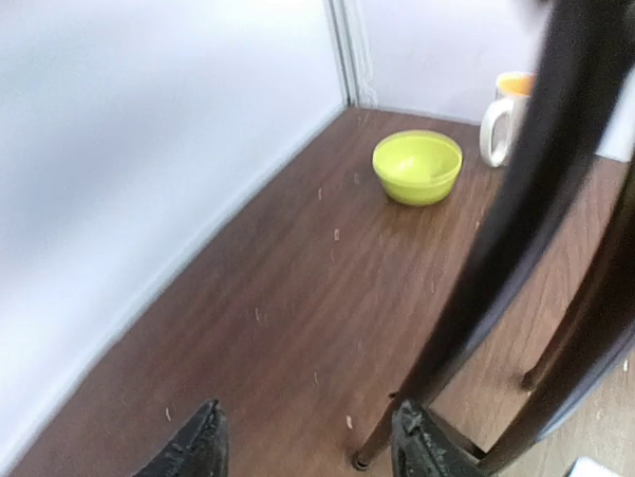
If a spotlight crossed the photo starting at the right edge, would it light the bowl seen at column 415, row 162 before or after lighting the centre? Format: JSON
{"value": "before"}
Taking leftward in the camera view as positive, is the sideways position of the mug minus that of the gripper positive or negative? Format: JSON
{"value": "negative"}
